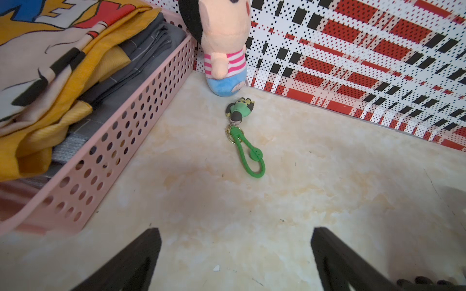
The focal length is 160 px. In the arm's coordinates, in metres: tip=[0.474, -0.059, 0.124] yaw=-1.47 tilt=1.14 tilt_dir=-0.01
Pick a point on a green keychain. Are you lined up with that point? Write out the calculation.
Green keychain: at (248, 150)
Where the gripper would land, going straight down: (211, 256)
Offset right in the picture ≈ 0.049 m
Offset up in the picture ≈ 0.140 m
Picture right, in the arm's axes = (cos(yaw), sin(yaw)) = (cos(-1.47), sin(-1.47)) = (0.101, -0.995)
Picture up, in the arm's axes = (-sin(yaw), cos(yaw)) = (0.995, 0.101)
Move = offset right * picture right + offset up * picture up = 0.049 * (0.101, -0.995) + 0.140 * (0.995, 0.101) = (0.144, -0.035) m
New position = tip + move = (0.474, -0.059) + (0.144, -0.035) = (0.618, -0.094) m
Distance to move = sqrt(0.144^2 + (-0.035)^2) = 0.148 m
Lined up (within 0.02 m)? 0.148 >= 0.02, so no
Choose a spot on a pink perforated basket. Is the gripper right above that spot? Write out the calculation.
Pink perforated basket: at (120, 141)
Where the gripper would land, going straight down: (211, 256)
Offset right in the picture ≈ -0.114 m
Offset up in the picture ≈ 0.094 m
Picture right, in the arm's axes = (cos(yaw), sin(yaw)) = (cos(-1.47), sin(-1.47)) = (0.101, -0.995)
Picture up, in the arm's axes = (-sin(yaw), cos(yaw)) = (0.995, 0.101)
Move = offset right * picture right + offset up * picture up = -0.114 * (0.101, -0.995) + 0.094 * (0.995, 0.101) = (0.082, 0.123) m
New position = tip + move = (0.474, -0.059) + (0.082, 0.123) = (0.556, 0.064) m
Distance to move = sqrt(0.082^2 + 0.123^2) = 0.148 m
Lined up (within 0.02 m)? 0.148 >= 0.02, so no
